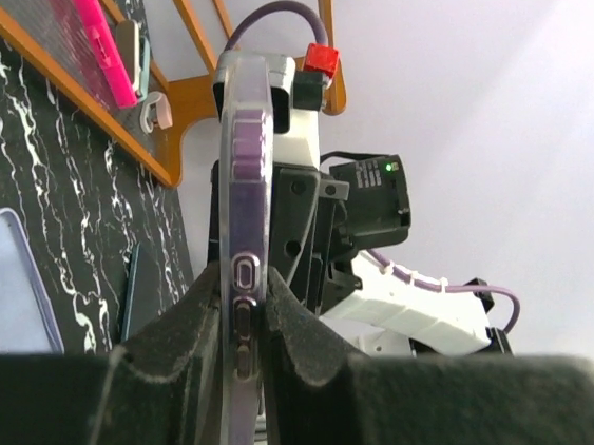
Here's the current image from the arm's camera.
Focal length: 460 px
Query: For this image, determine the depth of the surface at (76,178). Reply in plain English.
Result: The surface at (76,178) lies at roughly 46.8 cm from the camera.
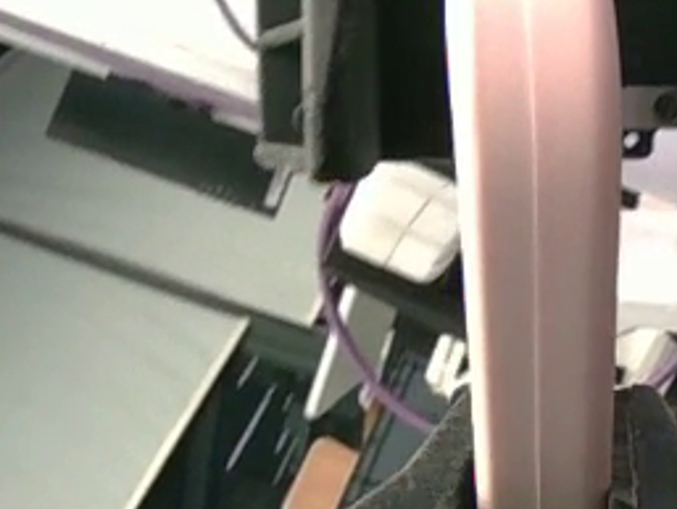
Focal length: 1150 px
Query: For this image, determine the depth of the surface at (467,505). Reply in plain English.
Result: The surface at (467,505) lies at roughly 10.0 cm from the camera.
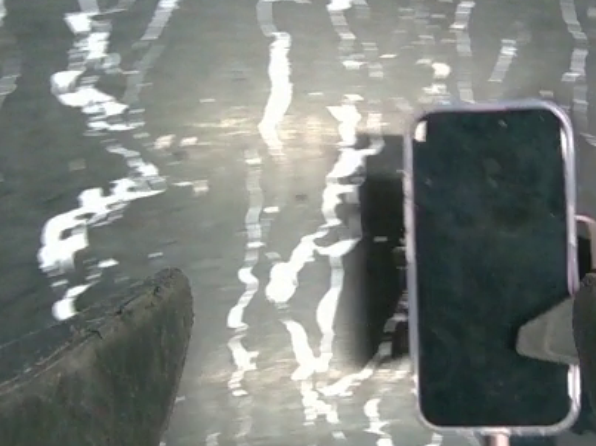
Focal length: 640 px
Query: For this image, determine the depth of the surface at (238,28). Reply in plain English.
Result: The surface at (238,28) lies at roughly 33.3 cm from the camera.
